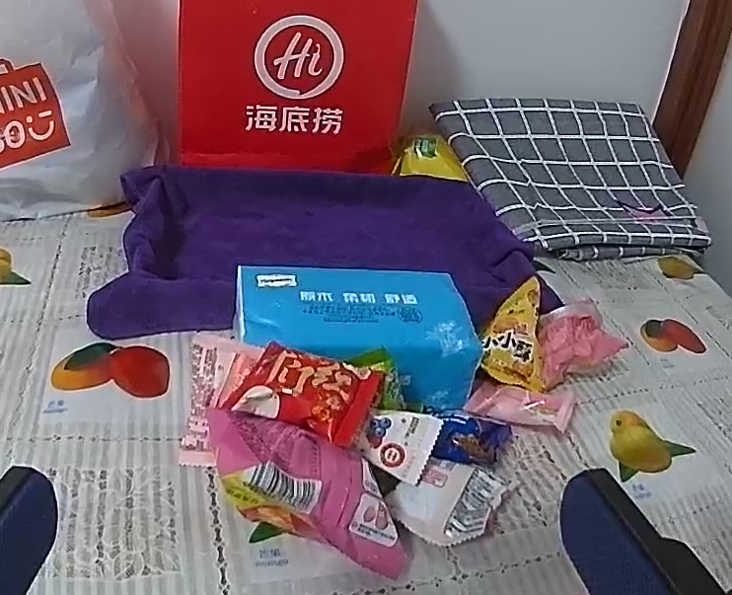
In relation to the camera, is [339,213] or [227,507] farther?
[339,213]

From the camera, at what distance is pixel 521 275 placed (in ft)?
1.70

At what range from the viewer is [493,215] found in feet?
1.94

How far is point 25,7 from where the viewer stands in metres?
0.39

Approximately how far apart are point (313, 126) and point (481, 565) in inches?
17.17

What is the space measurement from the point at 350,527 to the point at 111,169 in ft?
1.37

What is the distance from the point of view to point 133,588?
0.26 metres

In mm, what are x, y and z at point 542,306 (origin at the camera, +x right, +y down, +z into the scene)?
(144, 7, 481)

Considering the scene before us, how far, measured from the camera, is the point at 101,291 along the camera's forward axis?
1.326ft

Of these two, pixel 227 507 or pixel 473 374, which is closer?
pixel 227 507

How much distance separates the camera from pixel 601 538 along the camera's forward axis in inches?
3.70

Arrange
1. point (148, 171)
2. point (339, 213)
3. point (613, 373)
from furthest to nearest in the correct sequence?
point (339, 213), point (148, 171), point (613, 373)

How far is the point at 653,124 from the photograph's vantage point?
82.4 cm

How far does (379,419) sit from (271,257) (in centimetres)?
24.2

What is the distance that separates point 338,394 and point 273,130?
354 mm

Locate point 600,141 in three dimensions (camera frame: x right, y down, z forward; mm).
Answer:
(308, -201, 734)

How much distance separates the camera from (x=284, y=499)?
0.846 ft

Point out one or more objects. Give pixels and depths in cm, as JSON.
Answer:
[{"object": "blue tissue box", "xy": [353, 323], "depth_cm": 37.6}, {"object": "folded checked cloth", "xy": [573, 171], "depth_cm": 70.0}, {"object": "white MINISO bag", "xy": [6, 68], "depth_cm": 42.4}, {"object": "pink packet", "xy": [320, 498], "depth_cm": 26.8}, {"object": "red paper bag", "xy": [300, 53], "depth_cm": 53.5}, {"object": "yellow triangular packet", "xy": [510, 342], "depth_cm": 41.2}]
